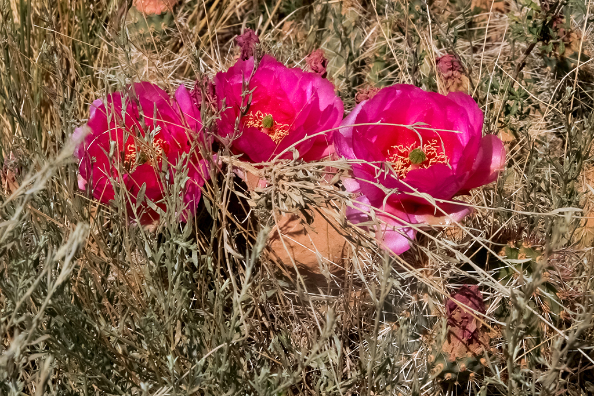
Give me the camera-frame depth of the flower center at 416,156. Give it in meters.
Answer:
I'd estimate 0.383 m.
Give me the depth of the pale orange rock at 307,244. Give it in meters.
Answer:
Close to 0.412 m.
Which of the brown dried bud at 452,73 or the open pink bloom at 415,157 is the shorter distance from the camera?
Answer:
Pretty sure it's the open pink bloom.
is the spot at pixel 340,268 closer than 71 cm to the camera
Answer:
yes
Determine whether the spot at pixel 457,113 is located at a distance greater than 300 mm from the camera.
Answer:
yes
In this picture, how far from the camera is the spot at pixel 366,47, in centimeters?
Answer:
About 59.1 cm.
